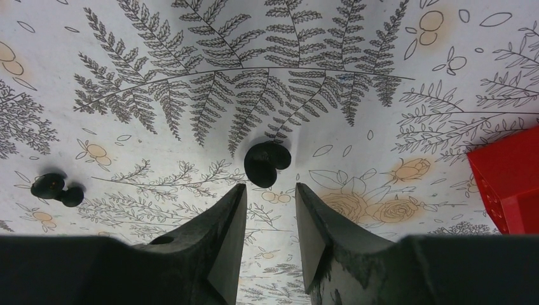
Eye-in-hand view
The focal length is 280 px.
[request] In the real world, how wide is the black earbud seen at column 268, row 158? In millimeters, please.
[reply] It measures about 26 mm.
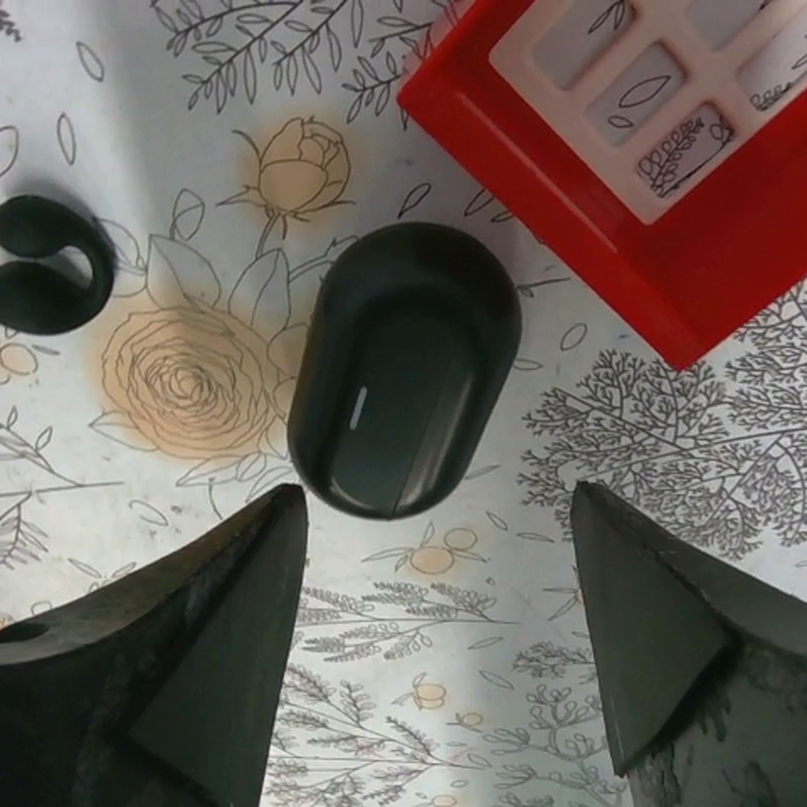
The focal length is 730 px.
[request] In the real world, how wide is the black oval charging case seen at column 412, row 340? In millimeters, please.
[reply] It measures about 37 mm.
